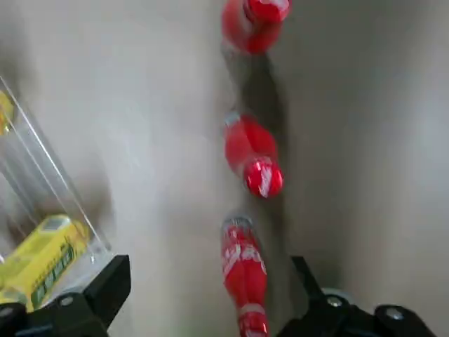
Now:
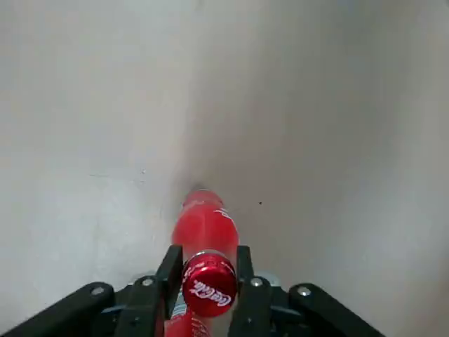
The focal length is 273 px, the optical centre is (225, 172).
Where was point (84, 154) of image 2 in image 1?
out of view
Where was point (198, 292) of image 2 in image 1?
moved
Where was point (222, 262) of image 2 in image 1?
moved
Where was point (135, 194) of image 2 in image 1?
[173, 28]
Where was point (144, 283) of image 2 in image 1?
on the gripper
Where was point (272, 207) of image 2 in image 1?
[303, 21]
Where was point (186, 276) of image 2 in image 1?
moved
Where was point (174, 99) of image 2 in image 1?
out of view
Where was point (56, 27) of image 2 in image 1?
out of view
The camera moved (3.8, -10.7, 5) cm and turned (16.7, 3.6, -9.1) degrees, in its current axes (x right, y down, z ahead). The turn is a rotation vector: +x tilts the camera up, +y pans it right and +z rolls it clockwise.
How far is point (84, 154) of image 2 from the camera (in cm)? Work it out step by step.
Match in image 1: out of view, so can't triangulate
Depth by eye ≈ 30.0 cm
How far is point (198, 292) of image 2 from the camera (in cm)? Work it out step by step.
Match in image 1: it moved, so can't triangulate
Depth by eye ≈ 12.7 cm
